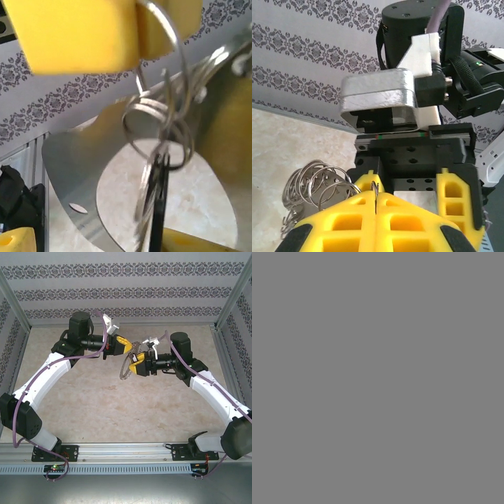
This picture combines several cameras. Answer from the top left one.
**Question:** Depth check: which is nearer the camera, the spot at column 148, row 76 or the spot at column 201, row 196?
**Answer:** The spot at column 201, row 196

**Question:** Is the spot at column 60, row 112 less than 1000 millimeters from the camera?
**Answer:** Yes

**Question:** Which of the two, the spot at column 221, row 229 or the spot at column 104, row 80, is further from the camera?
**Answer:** The spot at column 104, row 80

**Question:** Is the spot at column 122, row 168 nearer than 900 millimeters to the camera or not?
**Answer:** Yes

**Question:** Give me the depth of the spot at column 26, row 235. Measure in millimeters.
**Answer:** 79 millimeters

